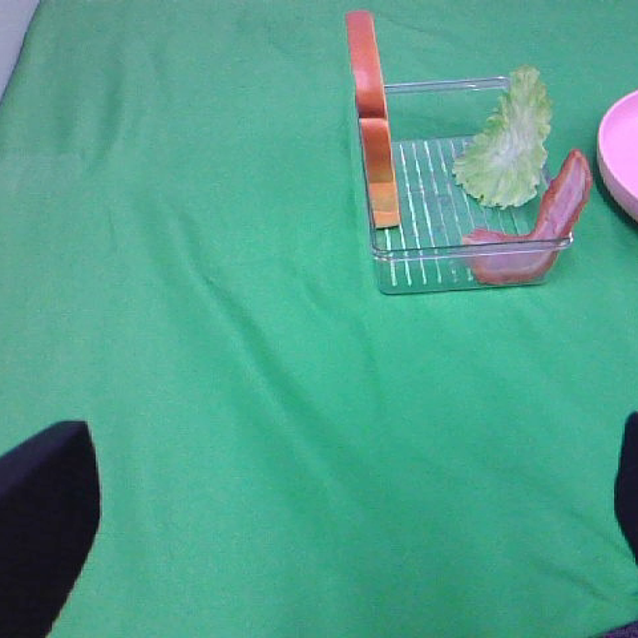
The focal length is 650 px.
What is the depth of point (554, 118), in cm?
59.0
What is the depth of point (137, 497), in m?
0.373
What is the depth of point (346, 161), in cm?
55.7
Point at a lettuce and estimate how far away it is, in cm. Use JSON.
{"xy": [499, 166], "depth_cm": 52.5}
